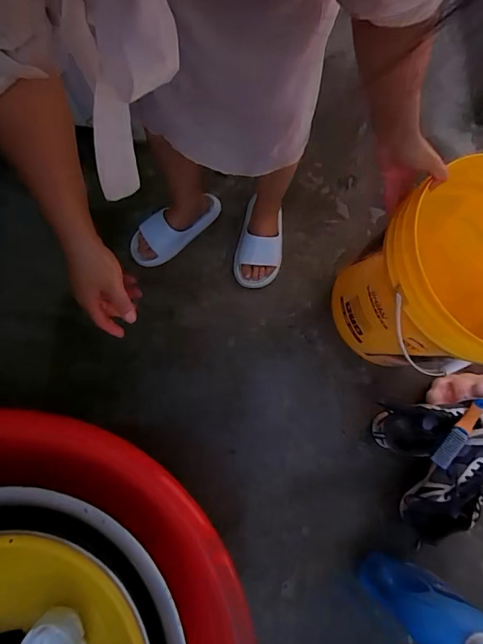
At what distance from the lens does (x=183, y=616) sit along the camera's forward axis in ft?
1.665

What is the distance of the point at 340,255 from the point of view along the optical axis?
1035mm

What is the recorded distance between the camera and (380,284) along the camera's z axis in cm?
65.8

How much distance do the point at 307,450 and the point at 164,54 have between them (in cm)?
83.9

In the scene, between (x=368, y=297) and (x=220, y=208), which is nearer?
(x=368, y=297)

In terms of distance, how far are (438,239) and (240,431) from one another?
57.3cm

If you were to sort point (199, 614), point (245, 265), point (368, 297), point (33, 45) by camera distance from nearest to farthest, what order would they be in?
point (33, 45) → point (199, 614) → point (368, 297) → point (245, 265)

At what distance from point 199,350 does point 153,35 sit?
2.508 feet

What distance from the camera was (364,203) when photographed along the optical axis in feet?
3.524

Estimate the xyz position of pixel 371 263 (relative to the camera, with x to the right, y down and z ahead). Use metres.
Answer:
(0.225, -0.101, 0.694)

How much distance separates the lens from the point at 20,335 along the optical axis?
1.028 meters

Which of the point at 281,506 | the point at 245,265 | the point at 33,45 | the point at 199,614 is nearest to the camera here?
the point at 33,45

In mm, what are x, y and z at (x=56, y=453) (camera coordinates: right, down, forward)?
(-238, 169, 541)

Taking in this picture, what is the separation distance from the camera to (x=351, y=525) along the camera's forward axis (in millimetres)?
857

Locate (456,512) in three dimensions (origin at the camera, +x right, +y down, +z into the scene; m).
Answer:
(0.404, 0.356, 0.766)

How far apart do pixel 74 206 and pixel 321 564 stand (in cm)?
81.9

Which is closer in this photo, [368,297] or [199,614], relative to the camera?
[199,614]

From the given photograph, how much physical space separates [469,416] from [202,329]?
0.593 metres

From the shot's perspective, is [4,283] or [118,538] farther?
[4,283]

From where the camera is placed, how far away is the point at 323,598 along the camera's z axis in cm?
84.0

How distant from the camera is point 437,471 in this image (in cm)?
81.7

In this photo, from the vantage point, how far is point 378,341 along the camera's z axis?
30.65 inches

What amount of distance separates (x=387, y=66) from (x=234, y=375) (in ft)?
2.200
